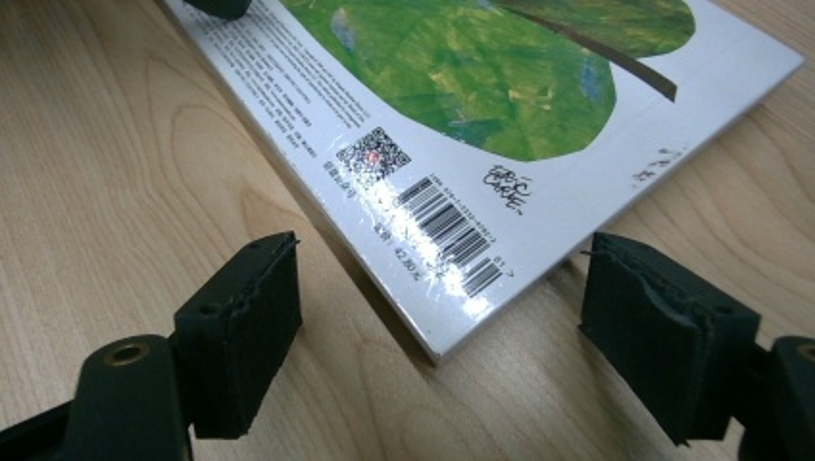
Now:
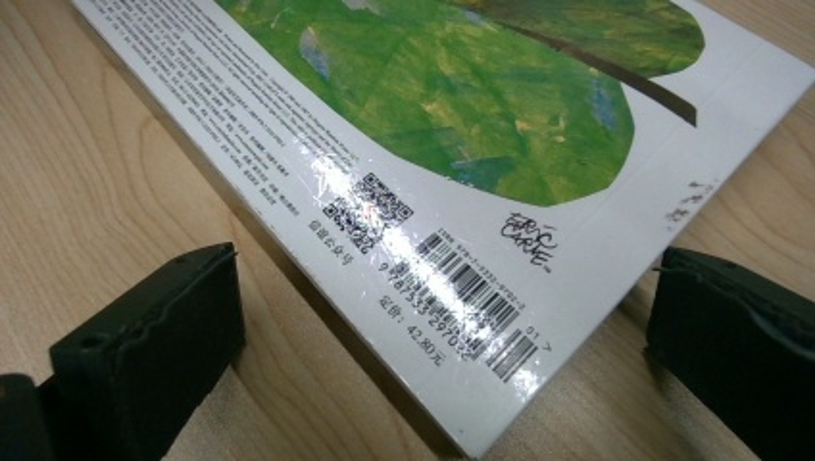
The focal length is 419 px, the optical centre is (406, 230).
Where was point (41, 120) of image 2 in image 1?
[93, 104]
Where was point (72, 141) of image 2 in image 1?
[116, 123]
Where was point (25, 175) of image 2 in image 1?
[77, 151]
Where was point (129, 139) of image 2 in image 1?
[163, 124]
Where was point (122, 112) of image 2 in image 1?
[159, 100]
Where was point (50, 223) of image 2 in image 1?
[94, 193]
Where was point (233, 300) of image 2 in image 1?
on the gripper
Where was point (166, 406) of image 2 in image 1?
on the gripper
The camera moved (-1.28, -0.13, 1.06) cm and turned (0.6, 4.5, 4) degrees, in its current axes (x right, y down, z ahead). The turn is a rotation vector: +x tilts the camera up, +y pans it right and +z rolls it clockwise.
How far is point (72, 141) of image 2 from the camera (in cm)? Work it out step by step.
Same point in image 1: (116, 123)
Lens distortion: small
Corrected for the turn = (116, 123) rotated by (-0.6, -4.5, -4) degrees = (58, 144)
Parallax in x = 58 - 72 = -14 px
Pixels from centre = 58 - 406 = -348 px
Depth = (focal length * move right - pixels from centre * move ahead) / parallax = (419 * (-1.28) - (-348) * 1.06) / (-14) = (-536.32 - (-368.88)) / (-14) = -167.44 / (-14) = 12.0 cm
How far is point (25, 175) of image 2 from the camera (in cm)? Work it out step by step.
Same point in image 1: (77, 151)
Lens distortion: small
Corrected for the turn = (77, 151) rotated by (-0.6, -4.5, -4) degrees = (16, 176)
Parallax in x = 16 - 25 = -9 px, too small to triangulate
Estimated depth ≈ 11.4 cm
